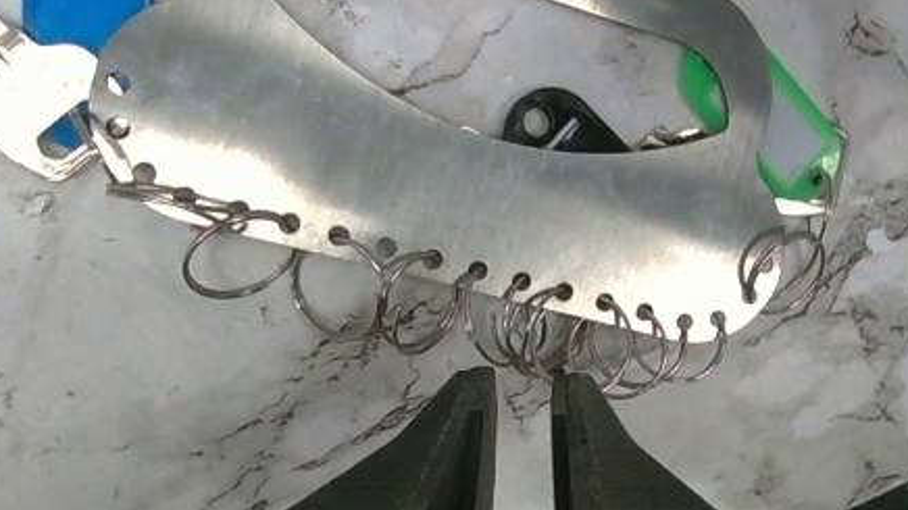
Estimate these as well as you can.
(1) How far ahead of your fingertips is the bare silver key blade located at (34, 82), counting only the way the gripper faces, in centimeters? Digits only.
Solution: 4.8
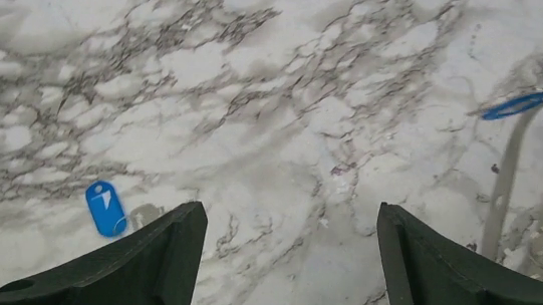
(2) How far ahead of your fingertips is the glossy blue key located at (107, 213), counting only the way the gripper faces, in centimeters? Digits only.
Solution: 8.6
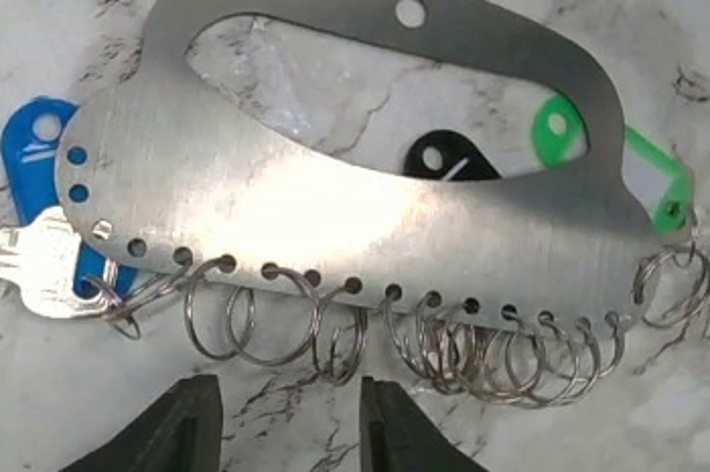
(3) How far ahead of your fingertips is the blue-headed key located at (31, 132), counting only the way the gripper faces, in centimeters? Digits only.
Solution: 6.1
